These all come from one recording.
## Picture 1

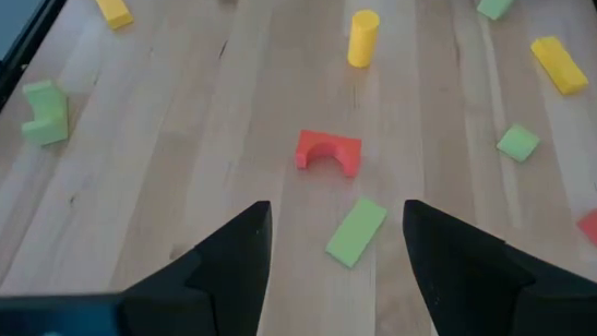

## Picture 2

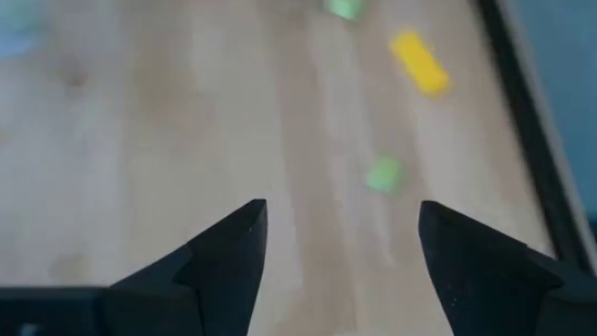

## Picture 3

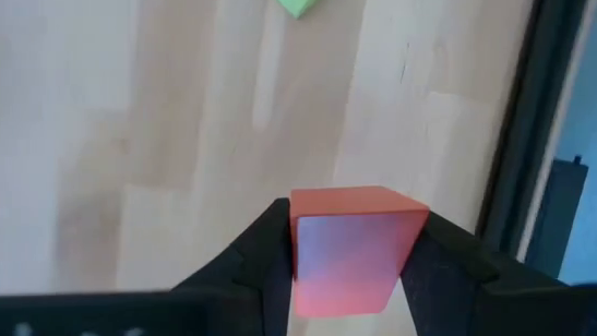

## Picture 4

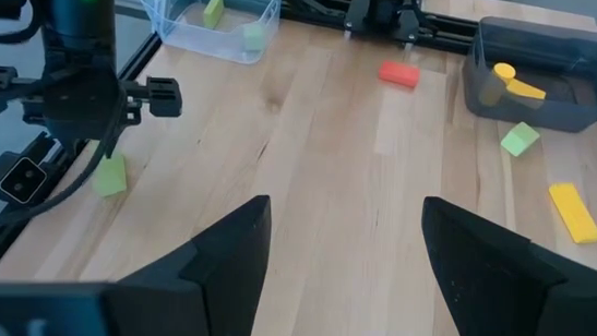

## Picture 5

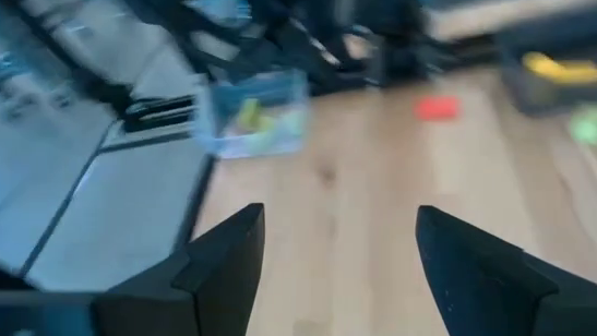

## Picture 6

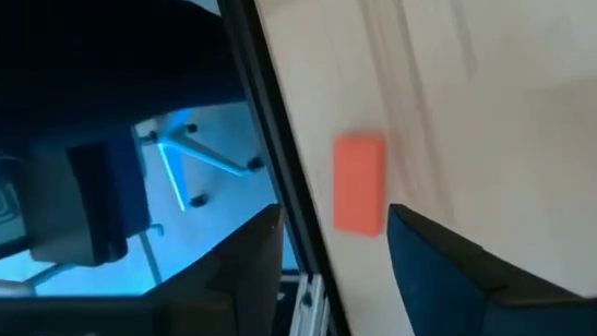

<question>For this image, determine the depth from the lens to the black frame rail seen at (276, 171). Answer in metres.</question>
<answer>approximately 0.271 m</answer>
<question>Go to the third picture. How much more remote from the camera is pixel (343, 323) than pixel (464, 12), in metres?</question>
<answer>approximately 0.041 m</answer>
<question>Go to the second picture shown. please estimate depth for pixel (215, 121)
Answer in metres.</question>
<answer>approximately 0.412 m</answer>
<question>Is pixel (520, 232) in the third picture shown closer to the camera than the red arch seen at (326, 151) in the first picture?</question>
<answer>yes</answer>
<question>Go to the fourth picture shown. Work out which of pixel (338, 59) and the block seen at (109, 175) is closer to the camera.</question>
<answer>the block seen at (109, 175)</answer>
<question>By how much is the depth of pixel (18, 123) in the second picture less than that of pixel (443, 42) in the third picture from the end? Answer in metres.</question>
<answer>0.142 m</answer>
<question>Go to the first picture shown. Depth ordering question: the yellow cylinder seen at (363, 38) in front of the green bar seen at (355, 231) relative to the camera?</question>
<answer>no</answer>
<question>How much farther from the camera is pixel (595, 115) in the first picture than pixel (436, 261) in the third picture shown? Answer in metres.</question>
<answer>0.311 m</answer>
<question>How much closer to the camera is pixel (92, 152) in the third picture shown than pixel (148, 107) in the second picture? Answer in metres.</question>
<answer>0.182 m</answer>
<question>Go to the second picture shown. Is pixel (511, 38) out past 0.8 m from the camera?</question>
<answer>no</answer>
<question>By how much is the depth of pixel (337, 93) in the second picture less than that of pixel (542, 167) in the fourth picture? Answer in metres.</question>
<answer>0.085 m</answer>
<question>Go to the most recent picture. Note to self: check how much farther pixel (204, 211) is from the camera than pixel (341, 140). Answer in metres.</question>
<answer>approximately 1.158 m</answer>
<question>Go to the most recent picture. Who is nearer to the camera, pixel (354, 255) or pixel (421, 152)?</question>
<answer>pixel (421, 152)</answer>
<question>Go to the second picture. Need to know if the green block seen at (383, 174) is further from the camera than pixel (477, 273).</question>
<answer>yes</answer>
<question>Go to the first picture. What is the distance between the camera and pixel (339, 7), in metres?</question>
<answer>approximately 0.465 m</answer>
